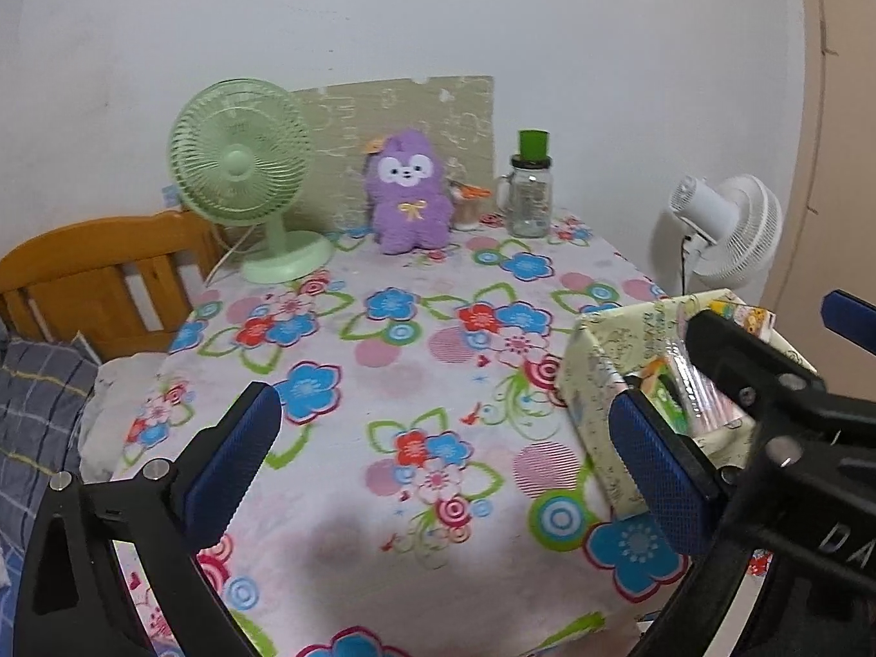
Suppose the image is mirrored so that its top and bottom trade places. Is the green fan then on the right or left side?
Answer:
left
To avoid crossing, the arm entering from the image's left edge should take which object, the purple plush toy or the green fan?
Answer:
the green fan
